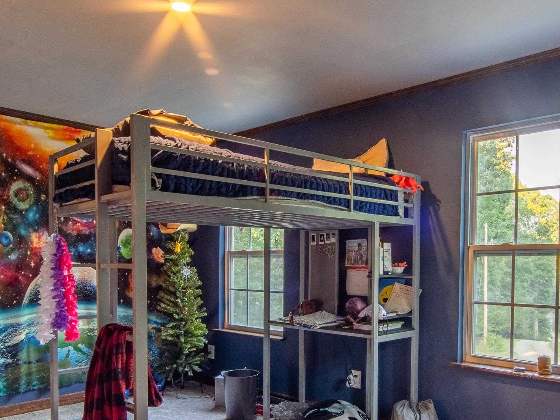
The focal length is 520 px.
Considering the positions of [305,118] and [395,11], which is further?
[305,118]

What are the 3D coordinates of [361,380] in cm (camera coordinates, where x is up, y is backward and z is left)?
(-133, -384, -64)

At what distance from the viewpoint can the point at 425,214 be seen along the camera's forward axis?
3.66m

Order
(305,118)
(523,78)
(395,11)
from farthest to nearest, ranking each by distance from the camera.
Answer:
(305,118) → (523,78) → (395,11)

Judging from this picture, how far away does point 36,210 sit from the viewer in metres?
4.62

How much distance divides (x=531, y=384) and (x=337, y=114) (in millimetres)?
2529

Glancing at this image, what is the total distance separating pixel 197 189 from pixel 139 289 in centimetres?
52

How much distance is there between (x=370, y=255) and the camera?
3.61 meters

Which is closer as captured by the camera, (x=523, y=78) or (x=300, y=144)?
(x=523, y=78)

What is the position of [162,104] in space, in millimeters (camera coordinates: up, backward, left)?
(811, -4303, 914)

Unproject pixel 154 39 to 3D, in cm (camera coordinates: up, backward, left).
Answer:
(94, -310, 70)

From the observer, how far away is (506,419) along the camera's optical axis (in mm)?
3062

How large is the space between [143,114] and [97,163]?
0.31 m

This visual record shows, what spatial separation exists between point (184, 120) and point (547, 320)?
2.42m

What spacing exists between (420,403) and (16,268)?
347 cm

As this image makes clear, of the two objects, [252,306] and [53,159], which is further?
[252,306]

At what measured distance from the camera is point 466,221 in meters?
3.46

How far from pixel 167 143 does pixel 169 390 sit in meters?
3.44

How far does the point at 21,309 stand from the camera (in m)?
4.48

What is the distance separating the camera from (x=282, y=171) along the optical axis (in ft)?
9.14

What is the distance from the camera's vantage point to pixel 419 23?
9.25 ft

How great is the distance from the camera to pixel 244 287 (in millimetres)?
5075

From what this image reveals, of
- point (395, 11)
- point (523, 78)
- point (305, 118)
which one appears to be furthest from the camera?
point (305, 118)
